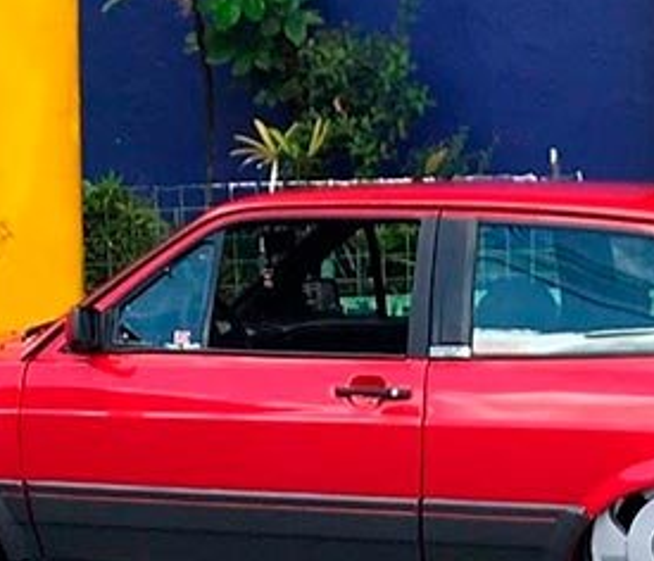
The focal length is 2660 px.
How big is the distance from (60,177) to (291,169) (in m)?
3.24

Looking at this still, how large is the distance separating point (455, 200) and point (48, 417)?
60.1 inches

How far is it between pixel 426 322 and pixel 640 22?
234 inches

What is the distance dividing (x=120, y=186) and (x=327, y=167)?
44.4 inches

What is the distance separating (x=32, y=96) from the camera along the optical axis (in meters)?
11.0

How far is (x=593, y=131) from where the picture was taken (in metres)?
14.2

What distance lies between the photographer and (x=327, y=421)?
27.6 feet

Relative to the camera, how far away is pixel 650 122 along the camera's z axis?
1409 centimetres

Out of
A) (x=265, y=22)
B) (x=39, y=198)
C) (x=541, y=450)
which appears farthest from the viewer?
(x=265, y=22)

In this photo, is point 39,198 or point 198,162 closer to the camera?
point 39,198

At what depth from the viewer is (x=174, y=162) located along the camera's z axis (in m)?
15.2

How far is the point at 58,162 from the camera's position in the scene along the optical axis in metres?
11.1

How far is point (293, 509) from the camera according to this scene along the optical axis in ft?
27.8

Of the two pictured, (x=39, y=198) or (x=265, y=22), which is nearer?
(x=39, y=198)

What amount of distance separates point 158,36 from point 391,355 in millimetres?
7039

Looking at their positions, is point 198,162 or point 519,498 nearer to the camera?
point 519,498

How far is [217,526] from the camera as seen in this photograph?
861 centimetres

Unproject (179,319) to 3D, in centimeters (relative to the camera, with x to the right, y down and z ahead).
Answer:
(-49, 13, 877)

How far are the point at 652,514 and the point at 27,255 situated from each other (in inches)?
150

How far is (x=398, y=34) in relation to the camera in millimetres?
14570

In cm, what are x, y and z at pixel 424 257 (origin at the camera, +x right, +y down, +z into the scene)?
(31, -7, 854)

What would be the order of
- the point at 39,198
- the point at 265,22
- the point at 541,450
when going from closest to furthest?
the point at 541,450 → the point at 39,198 → the point at 265,22

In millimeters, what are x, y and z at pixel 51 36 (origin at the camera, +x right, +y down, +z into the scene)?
(-1136, -1004, 10968)
